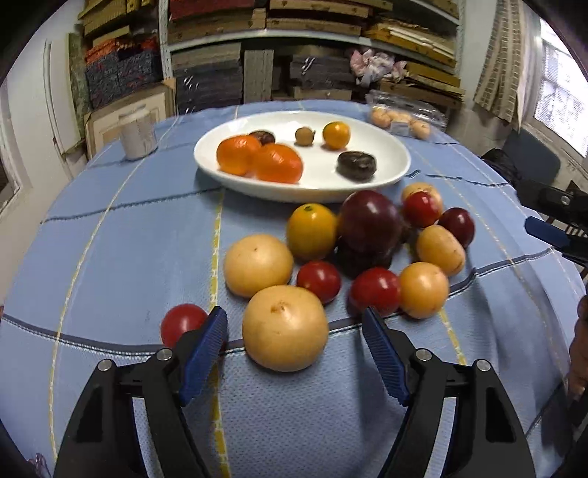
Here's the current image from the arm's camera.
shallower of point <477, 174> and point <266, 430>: point <266, 430>
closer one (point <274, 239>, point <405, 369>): point <405, 369>
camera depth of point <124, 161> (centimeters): 29.7
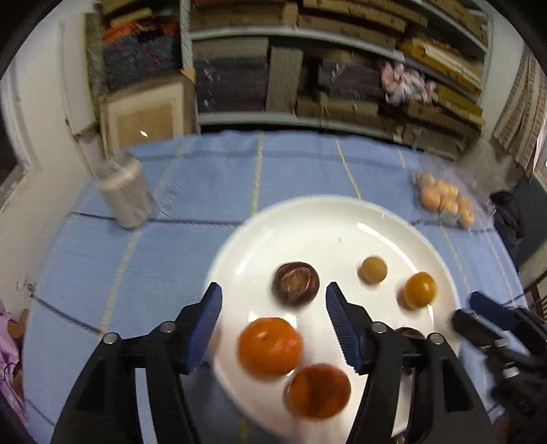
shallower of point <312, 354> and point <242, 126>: point <312, 354>
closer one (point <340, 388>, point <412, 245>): point <340, 388>
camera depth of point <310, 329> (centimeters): 17.5
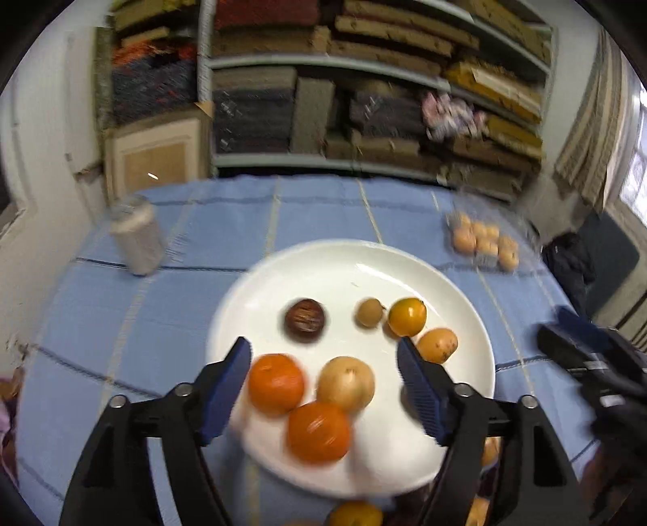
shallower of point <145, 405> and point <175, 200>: point <145, 405>
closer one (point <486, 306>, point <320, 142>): point <486, 306>
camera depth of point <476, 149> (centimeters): 96.3
